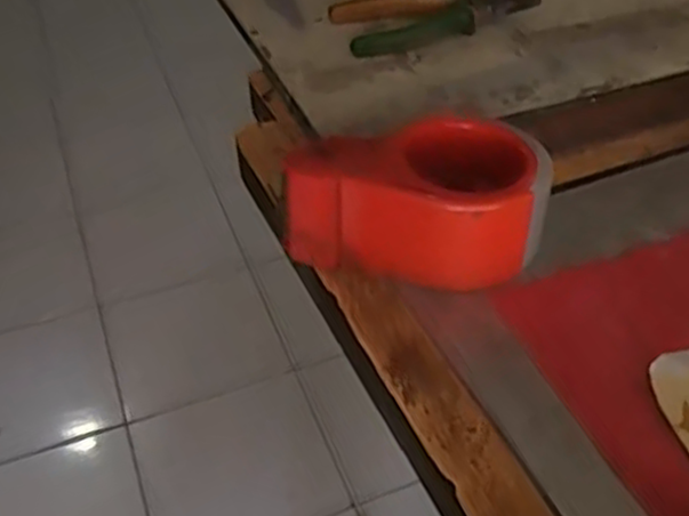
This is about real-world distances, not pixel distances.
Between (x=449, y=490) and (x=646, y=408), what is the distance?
10.2 centimetres

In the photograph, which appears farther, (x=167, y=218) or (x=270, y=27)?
(x=167, y=218)

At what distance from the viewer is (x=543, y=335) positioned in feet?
1.369

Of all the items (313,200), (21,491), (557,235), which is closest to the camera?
(313,200)

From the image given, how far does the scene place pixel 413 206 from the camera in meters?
0.427

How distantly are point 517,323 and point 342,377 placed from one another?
3.579ft

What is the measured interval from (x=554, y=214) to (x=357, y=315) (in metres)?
0.143

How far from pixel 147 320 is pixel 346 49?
1.108 metres

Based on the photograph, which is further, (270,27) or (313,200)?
(270,27)

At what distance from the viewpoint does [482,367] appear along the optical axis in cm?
40.5

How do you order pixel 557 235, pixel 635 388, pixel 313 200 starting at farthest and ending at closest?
1. pixel 557 235
2. pixel 313 200
3. pixel 635 388

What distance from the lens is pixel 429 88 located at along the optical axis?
0.587 metres

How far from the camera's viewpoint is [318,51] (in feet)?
2.076

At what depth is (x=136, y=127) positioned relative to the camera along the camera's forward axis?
1753 millimetres

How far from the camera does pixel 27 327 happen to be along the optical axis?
1608 mm

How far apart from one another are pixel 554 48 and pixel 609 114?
95mm

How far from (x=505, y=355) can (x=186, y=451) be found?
3.813ft

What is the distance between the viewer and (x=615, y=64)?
624 millimetres

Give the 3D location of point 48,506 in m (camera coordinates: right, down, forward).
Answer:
(-0.475, 0.399, 1.426)

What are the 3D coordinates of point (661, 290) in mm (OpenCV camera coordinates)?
(172, 18, 442)

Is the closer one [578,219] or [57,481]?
[578,219]

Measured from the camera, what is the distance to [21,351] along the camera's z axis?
5.197ft

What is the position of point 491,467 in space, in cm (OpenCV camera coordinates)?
(6.5, 9.3, 37.1)
